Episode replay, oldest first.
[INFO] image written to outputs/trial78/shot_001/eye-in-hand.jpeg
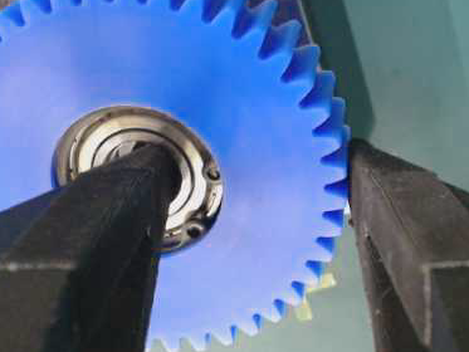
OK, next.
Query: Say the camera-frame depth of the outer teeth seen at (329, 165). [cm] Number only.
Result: 15.2
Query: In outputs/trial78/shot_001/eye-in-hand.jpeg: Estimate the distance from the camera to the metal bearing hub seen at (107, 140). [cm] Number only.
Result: 15.9
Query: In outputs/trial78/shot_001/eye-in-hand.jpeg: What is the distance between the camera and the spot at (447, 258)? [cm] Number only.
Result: 9.4
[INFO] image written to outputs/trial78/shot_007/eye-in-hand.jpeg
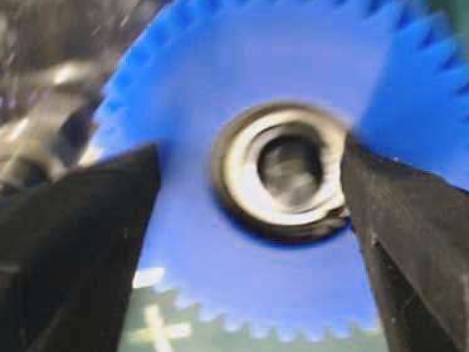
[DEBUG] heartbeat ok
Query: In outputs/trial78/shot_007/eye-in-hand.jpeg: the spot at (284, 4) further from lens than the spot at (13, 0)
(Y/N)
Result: N.
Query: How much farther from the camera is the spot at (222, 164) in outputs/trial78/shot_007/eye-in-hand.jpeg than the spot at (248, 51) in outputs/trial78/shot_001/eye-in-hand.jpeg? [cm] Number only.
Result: 2.9
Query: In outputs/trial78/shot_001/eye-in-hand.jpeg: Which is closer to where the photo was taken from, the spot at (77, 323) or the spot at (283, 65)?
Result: spot at (77, 323)
